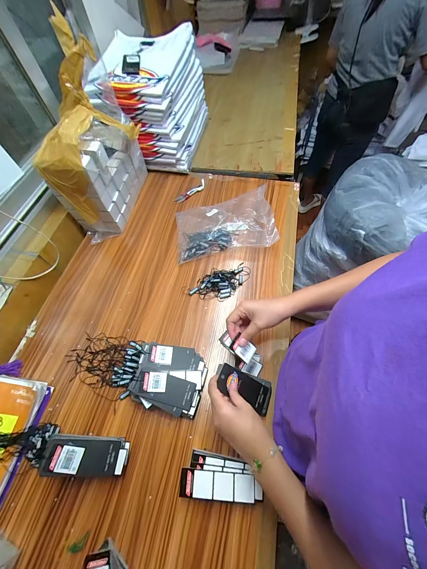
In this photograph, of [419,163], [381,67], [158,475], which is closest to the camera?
[158,475]

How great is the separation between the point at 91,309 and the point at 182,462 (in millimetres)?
395

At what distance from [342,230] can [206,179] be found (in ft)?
1.65

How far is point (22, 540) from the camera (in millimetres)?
377

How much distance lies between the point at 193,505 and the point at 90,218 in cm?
68.6

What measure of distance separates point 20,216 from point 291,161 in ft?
2.73

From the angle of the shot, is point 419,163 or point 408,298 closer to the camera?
point 408,298

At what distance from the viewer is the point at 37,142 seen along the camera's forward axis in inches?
26.64

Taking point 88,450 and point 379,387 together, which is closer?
point 379,387

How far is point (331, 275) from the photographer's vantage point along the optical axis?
3.153 feet

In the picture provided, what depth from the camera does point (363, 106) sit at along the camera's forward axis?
1.09 meters

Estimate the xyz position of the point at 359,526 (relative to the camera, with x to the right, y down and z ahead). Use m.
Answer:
(0.102, 0.168, 0.159)

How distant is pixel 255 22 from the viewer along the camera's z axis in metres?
1.27

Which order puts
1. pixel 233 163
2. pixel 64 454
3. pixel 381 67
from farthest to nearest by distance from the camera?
pixel 381 67 → pixel 233 163 → pixel 64 454

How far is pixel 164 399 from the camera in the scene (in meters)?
0.43

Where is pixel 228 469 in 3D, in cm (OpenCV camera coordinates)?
(2.5, 30.6, 37.9)

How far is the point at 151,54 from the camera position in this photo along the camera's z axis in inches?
29.74

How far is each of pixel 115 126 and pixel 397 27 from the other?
1.14 metres

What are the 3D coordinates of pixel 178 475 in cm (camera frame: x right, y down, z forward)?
(-6.3, 34.4, 41.3)

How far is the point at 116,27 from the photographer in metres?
0.78

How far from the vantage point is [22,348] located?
0.54m

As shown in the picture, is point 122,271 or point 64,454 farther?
point 122,271

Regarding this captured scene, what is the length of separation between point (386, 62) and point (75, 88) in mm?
1224
